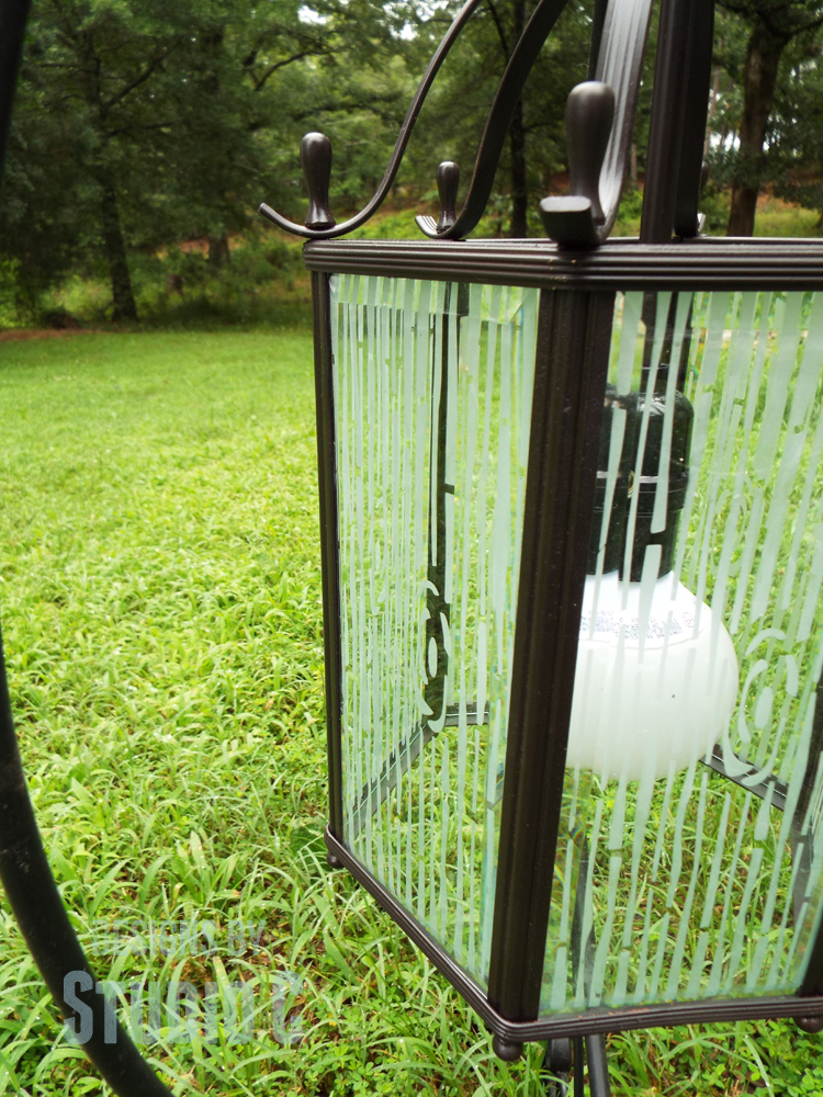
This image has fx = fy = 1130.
I want to know how far pixel <590, 794> is from the camera. [cm] No need to be exact. Just the number.
=> 39
How far apart are the etched glass panel near <430, 583> and the metal rod near <549, 633> in real space, point to point in cm? No need to be exact. Just the number.
=> 8
At what distance from the camera does the metal rod near <549, 633> appear in cm? No need to be exact. Just the number.
=> 36
distance from camera to the etched glass panel near <430, 583> in cm? No need to be exact. Just the number.
=> 43
How far from the camera would you say pixel <667, 756> is in cm? No need to be exact. Just the number.
=> 39
